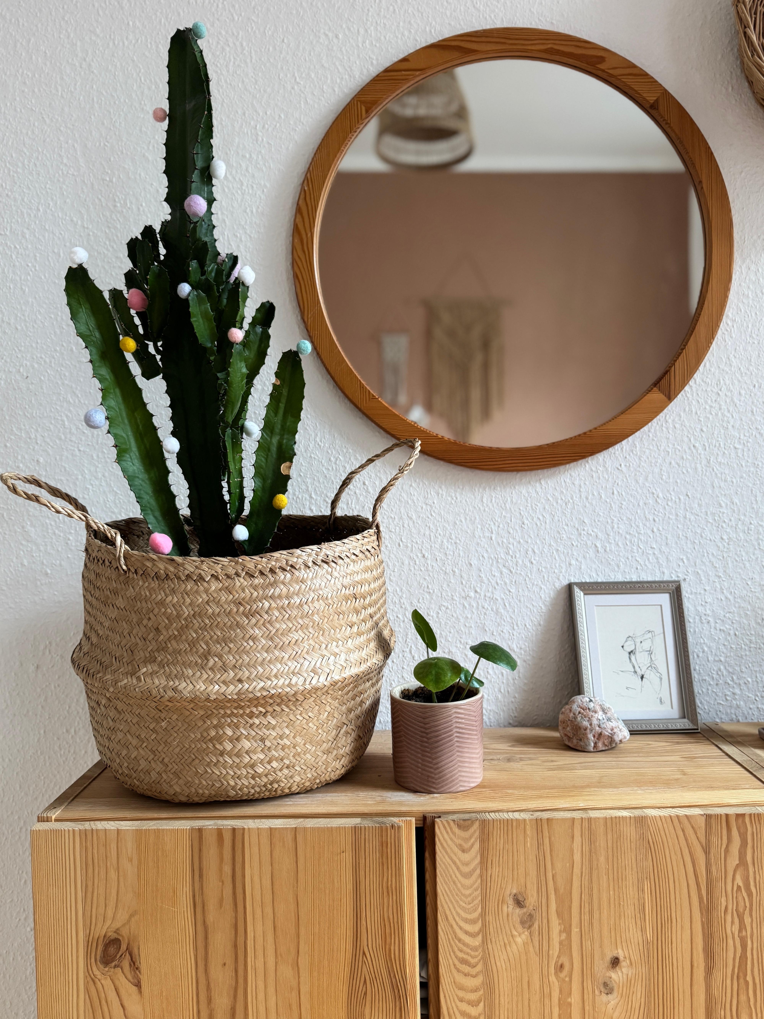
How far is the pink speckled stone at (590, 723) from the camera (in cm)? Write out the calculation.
Endpoints: (558, 730), (628, 730)
Actual size ≈ 8.9 cm
Size in pixels = 628 - 558 = 70 px
Focal length ≈ 760 px
Distance from the camera = focal length · actual size / size in pixels = 760 · 8.9 / 70 = 96.6 cm
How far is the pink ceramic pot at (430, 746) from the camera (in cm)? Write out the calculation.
Endpoints: (405, 686), (405, 787)
Actual size ≈ 11.3 cm
Size in pixels = 787 - 686 = 101 px
Distance from the camera = focal length · actual size / size in pixels = 760 · 11.3 / 101 = 85.0 cm
